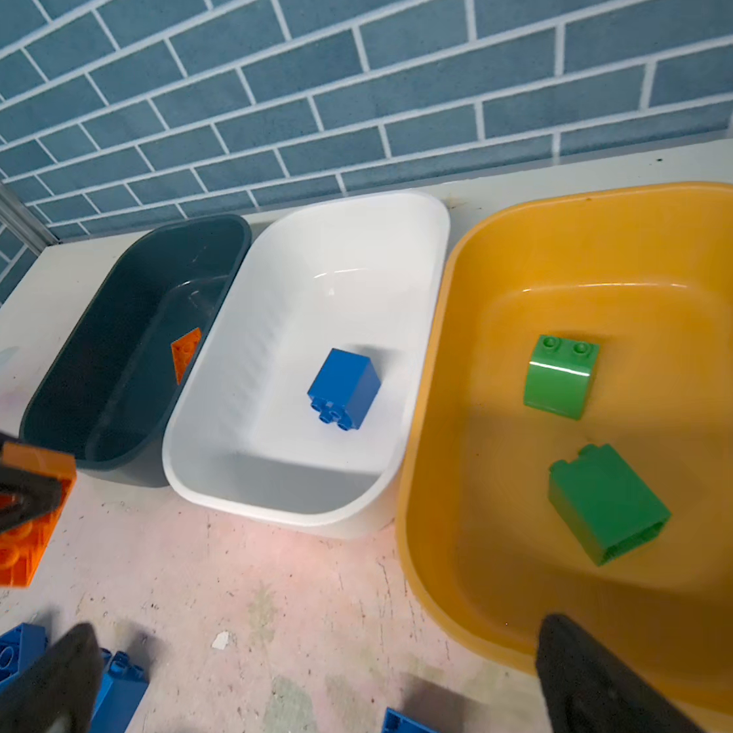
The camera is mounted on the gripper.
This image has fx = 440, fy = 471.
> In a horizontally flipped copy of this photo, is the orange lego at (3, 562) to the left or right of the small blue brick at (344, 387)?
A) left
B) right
B) right
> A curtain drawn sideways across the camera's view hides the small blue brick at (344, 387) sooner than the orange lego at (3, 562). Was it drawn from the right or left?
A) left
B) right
B) right
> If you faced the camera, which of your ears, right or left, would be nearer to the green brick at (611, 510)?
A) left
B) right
A) left
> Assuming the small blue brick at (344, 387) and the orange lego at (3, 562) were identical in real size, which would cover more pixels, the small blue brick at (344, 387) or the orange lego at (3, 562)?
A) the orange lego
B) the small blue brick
A) the orange lego
